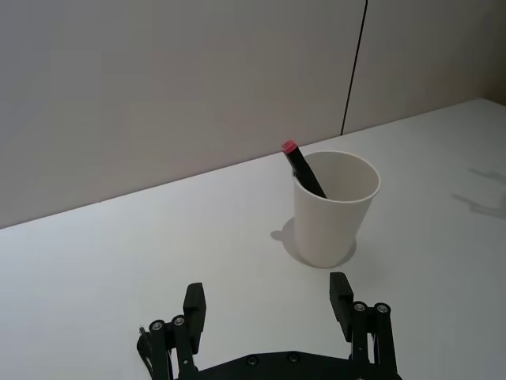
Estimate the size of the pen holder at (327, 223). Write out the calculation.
Real span ≈ 12.9 cm
Opposite edges: (301, 257), (350, 154)
Span in pixels = sqrt((350 - 301)^2 + (257 - 154)^2) = 114 px
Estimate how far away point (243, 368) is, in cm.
11.7
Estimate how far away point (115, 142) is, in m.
0.415
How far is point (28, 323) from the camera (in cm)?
30.0
